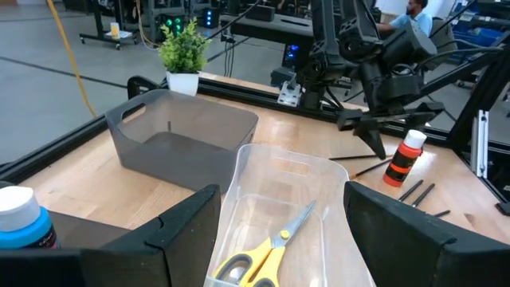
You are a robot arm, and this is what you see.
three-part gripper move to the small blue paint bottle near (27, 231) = 182 millimeters to the left, 70 millimeters down, 61 millimeters forward.
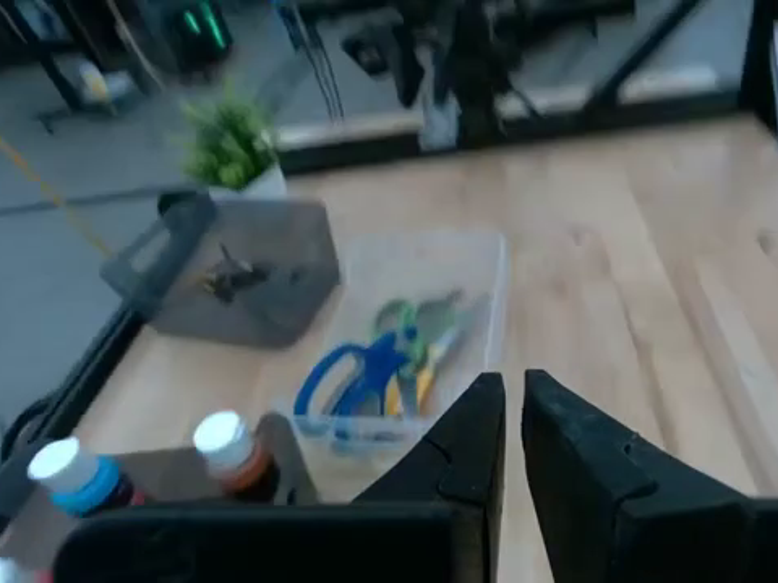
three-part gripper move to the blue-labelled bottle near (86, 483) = 231 millimeters to the left, 153 millimeters down, 153 millimeters forward.
